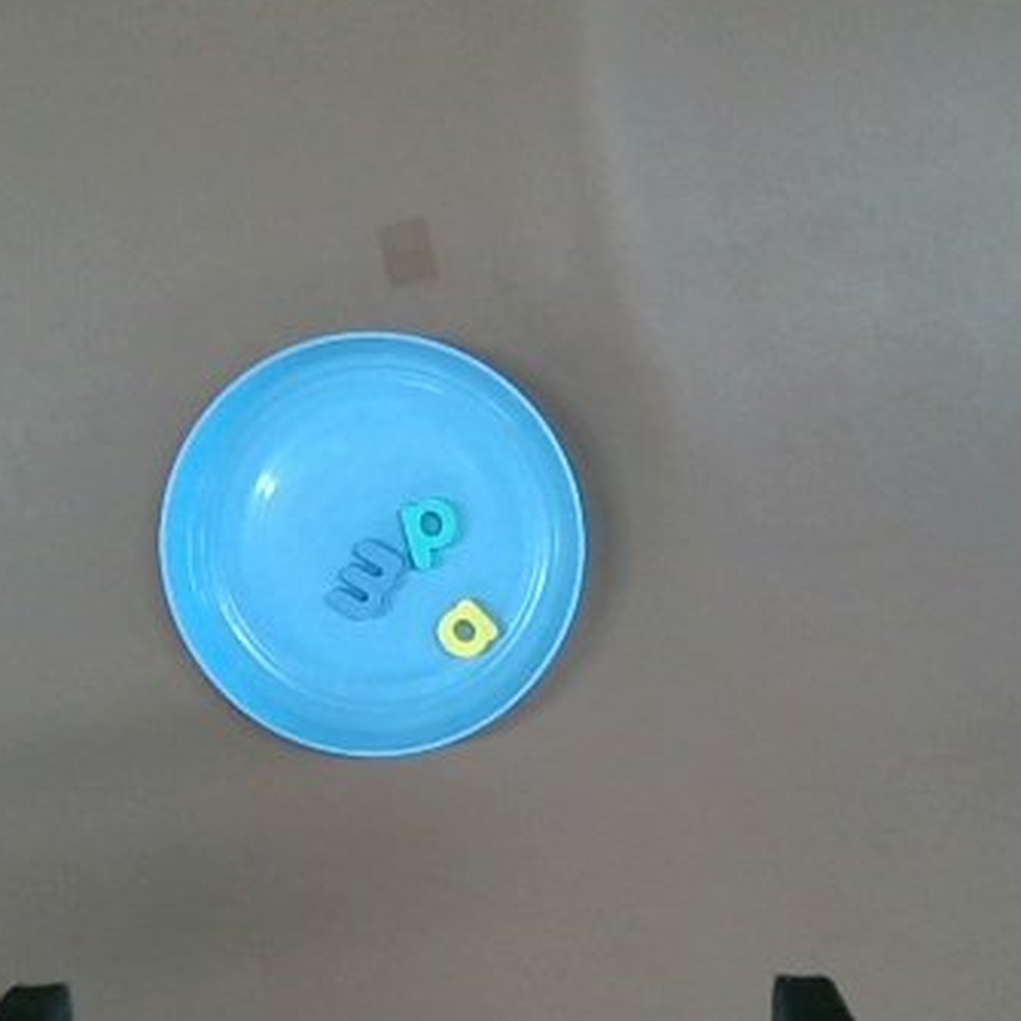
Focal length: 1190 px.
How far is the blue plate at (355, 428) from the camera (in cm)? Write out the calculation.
True size ≈ 19.8 cm
Opposite edges: (373, 333), (373, 754)
Apparent size = 754 - 333 = 421 px
Distance = focal length · true size / apparent size = 1190 · 19.8 / 421 = 56.0 cm
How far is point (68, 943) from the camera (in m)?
0.59
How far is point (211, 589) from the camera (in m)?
0.56
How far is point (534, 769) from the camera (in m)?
0.58
